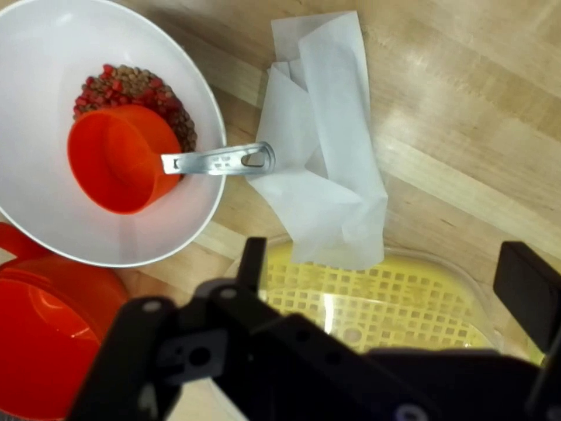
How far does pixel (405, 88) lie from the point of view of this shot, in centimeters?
30.8 centimeters
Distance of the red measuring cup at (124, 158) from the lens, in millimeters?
336 millimeters
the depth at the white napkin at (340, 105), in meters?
0.303 meters
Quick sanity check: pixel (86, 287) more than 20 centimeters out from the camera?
Yes
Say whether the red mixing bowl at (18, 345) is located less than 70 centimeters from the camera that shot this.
Yes
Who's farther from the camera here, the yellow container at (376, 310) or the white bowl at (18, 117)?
The yellow container
